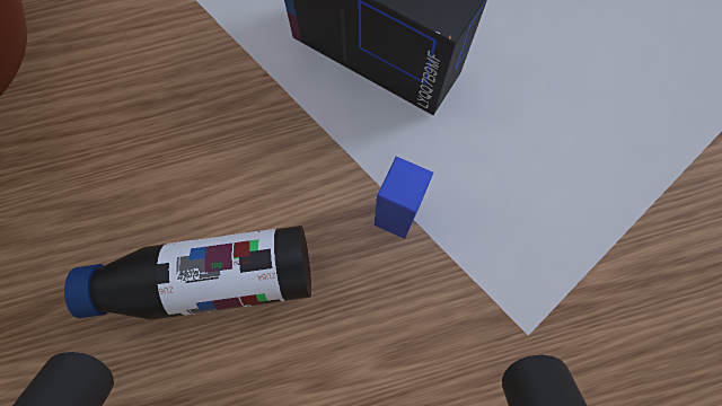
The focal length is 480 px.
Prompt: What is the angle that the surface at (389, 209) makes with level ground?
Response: roughly 90 degrees

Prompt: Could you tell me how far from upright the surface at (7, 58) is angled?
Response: roughly 22 degrees

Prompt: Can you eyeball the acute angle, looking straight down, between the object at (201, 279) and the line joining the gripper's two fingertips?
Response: roughly 8 degrees

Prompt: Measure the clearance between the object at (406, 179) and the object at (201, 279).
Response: roughly 44 millimetres

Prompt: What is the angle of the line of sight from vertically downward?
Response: roughly 16 degrees

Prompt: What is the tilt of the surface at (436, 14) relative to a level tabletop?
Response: roughly 0 degrees

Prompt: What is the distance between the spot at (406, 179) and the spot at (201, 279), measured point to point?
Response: roughly 124 millimetres

